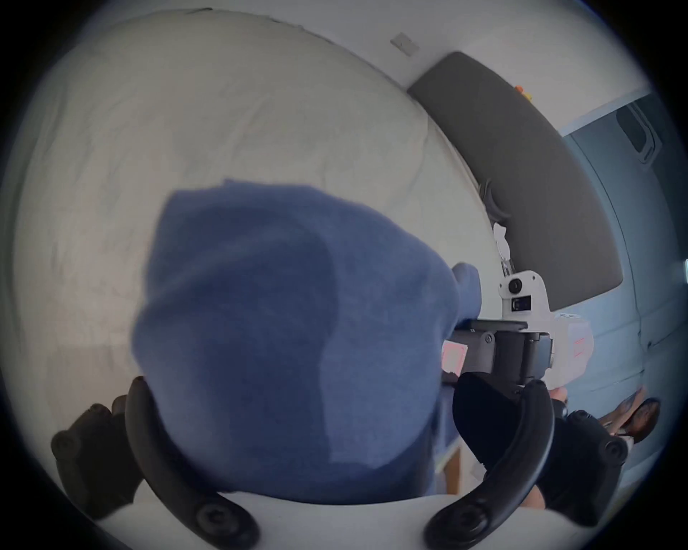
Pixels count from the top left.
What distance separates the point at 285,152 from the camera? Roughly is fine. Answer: 0.15 meters
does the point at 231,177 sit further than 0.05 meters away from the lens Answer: Yes
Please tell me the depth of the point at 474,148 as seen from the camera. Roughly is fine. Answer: 0.70 meters
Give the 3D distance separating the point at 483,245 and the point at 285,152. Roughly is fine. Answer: 0.47 meters
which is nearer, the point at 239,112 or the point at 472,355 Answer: The point at 472,355
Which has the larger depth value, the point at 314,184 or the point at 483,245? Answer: The point at 483,245
